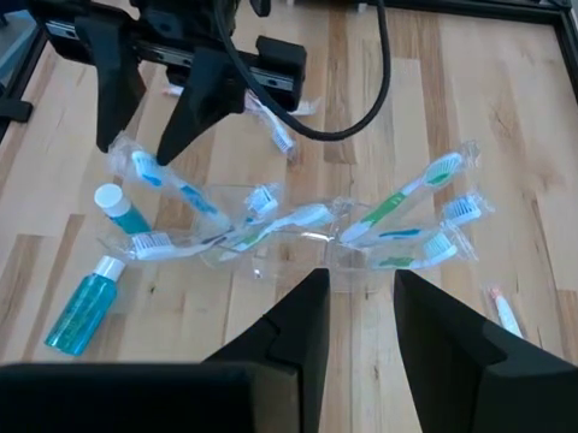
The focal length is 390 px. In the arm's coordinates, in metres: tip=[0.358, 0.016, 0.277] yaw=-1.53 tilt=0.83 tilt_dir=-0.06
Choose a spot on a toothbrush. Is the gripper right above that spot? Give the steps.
Toothbrush: pixel (436, 178)
Where the gripper would land: (304, 375)
Gap right in the picture ≈ 0.080 m
Gap up in the picture ≈ 0.114 m
Picture right, in the arm's axes = (cos(yaw), sin(yaw)) = (cos(-1.53), sin(-1.53)) = (0.041, -0.999)
Picture up, in the arm's axes = (-sin(yaw), cos(yaw)) = (0.999, 0.041)
Move = gap right * picture right + gap up * picture up = 0.080 * (0.041, -0.999) + 0.114 * (0.999, 0.041) = (0.117, -0.075) m
Target = tip + move = (0.358, 0.016) + (0.117, -0.075) = (0.475, -0.059) m
Length of the move = sqrt(0.117^2 + (-0.075)^2) = 0.139 m
Lined up (within 0.02 m)? 0.139 >= 0.02, so no
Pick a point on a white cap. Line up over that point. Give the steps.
White cap: pixel (112, 202)
Where the gripper would land: (304, 375)
Gap right in the picture ≈ -0.166 m
Gap up in the picture ≈ 0.123 m
Picture right, in the arm's axes = (cos(yaw), sin(yaw)) = (cos(-1.53), sin(-1.53)) = (0.041, -0.999)
Picture up, in the arm's axes = (-sin(yaw), cos(yaw)) = (0.999, 0.041)
Move = gap right * picture right + gap up * picture up = -0.166 * (0.041, -0.999) + 0.123 * (0.999, 0.041) = (0.116, 0.171) m
Target = tip + move = (0.358, 0.016) + (0.116, 0.171) = (0.474, 0.187) m
Length of the move = sqrt(0.116^2 + 0.171^2) = 0.207 m
Already lined up (within 0.02 m)? 0.207 >= 0.02, so no
